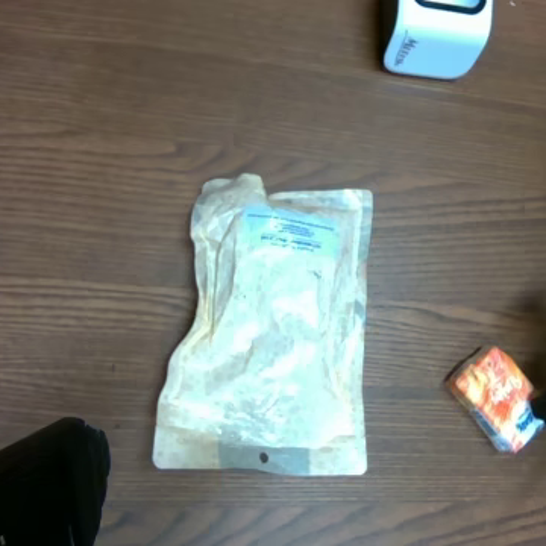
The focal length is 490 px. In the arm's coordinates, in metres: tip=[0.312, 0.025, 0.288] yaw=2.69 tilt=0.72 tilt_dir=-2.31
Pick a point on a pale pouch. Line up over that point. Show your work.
Pale pouch: at (261, 407)
Spot straight below the gripper: (237, 405)
Gap right in the picture ≈ 0.018 m
Gap up in the picture ≈ -0.001 m
Picture right, in the arm's axes = (cos(yaw), sin(yaw)) = (cos(2.69), sin(2.69)) = (-0.900, 0.436)
Picture up, in the arm's axes = (-sin(yaw), cos(yaw)) = (-0.436, -0.900)
Move = gap right × picture right + gap up × picture up = 0.018 × (-0.900, 0.436) + (-0.001) × (-0.436, -0.900) = (-0.016, 0.009) m
New position = tip + move = (0.312, 0.025) + (-0.016, 0.009) = (0.296, 0.034) m
Length of the move = √((-0.016)² + 0.009²) = 0.018 m
Lined up to begin with (within 0.02 m)? 0.018 < 0.02, so yes
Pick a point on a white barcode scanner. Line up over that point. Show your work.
White barcode scanner: at (437, 29)
Spot straight below the gripper: (237, 405)
Gap right in the picture ≈ 0.151 m
Gap up in the picture ≈ 0.317 m
Picture right, in the arm's axes = (cos(yaw), sin(yaw)) = (cos(2.69), sin(2.69)) = (-0.900, 0.436)
Picture up, in the arm's axes = (-sin(yaw), cos(yaw)) = (-0.436, -0.900)
Move = gap right × picture right + gap up × picture up = 0.151 × (-0.900, 0.436) + 0.317 × (-0.436, -0.900) = (-0.274, -0.219) m
New position = tip + move = (0.312, 0.025) + (-0.274, -0.219) = (0.038, -0.194) m
Length of the move = √((-0.274)² + (-0.219)²) = 0.351 m
Lined up to begin with (within 0.02 m)? 0.351 ≥ 0.02, so no
